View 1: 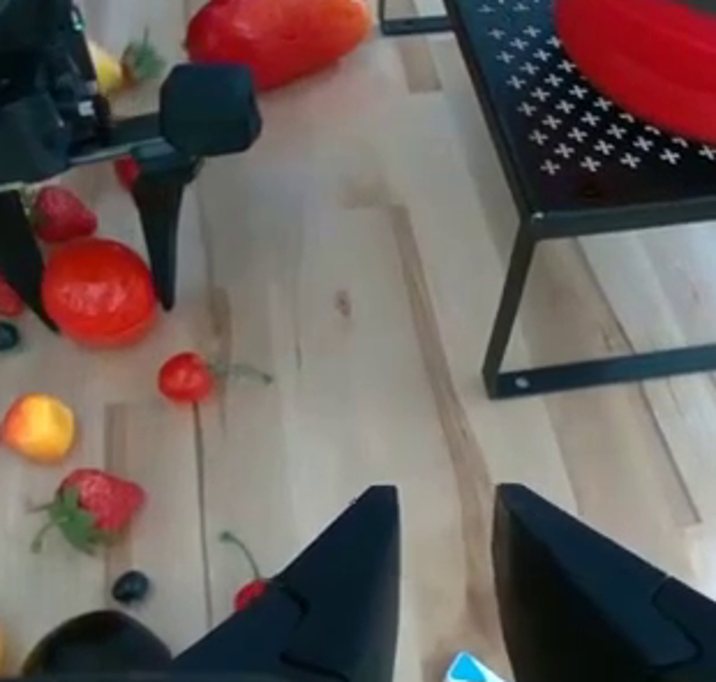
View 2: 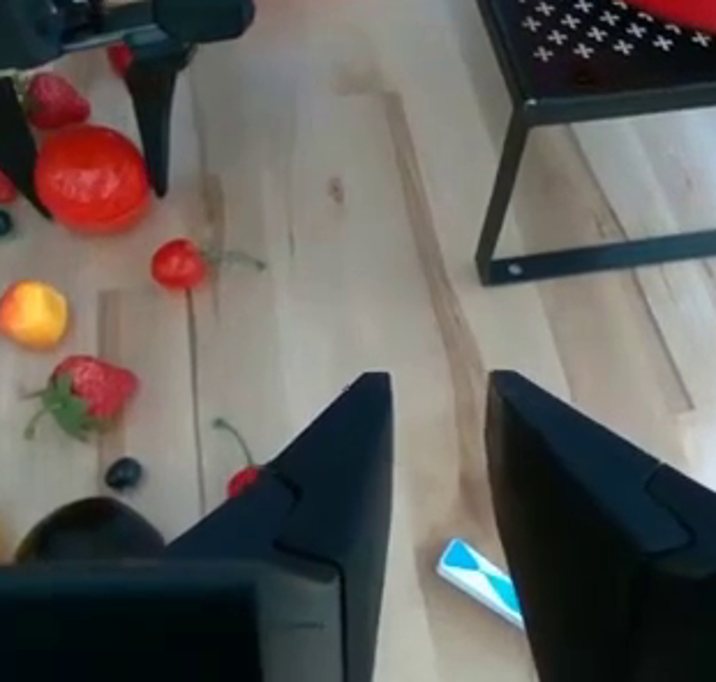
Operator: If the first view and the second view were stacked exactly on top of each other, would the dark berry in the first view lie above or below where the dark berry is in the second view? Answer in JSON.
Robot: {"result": "below"}
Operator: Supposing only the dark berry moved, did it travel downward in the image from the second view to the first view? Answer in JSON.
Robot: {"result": "yes"}
